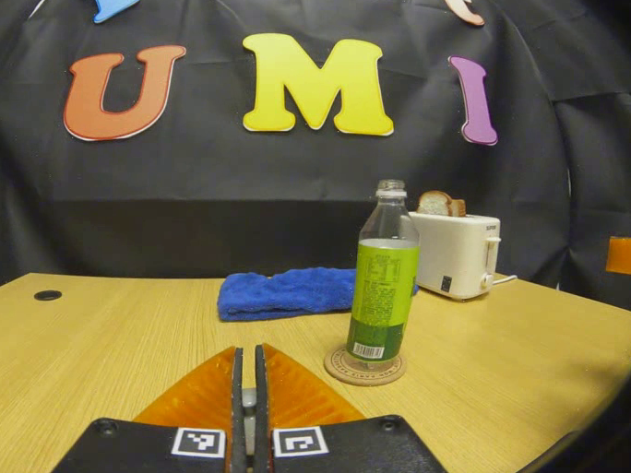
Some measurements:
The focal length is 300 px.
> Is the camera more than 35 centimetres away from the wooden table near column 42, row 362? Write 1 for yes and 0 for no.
0
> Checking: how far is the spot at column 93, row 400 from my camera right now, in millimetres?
That's 155 millimetres.
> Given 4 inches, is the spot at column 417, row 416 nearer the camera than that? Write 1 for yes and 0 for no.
0
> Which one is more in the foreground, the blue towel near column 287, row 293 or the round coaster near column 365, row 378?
The round coaster, I think.
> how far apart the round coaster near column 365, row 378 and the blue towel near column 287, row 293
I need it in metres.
Estimated: 0.221 metres.
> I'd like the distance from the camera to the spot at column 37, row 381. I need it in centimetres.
Approximately 14.4 centimetres.
